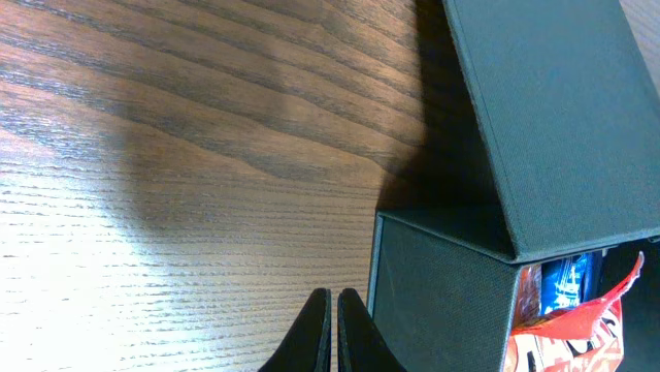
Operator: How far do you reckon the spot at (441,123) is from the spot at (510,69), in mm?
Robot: 54 mm
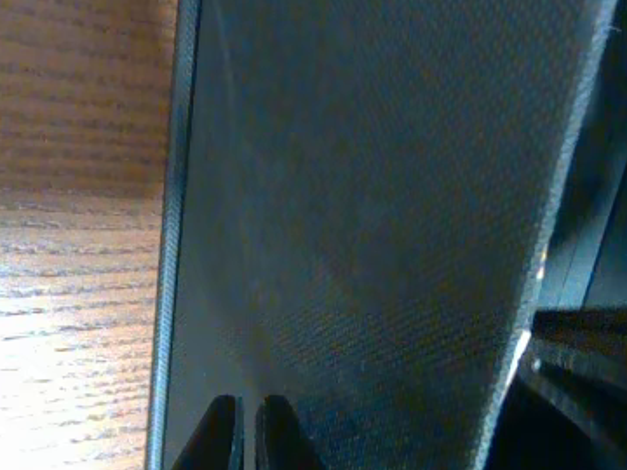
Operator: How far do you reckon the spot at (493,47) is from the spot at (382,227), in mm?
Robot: 28 mm
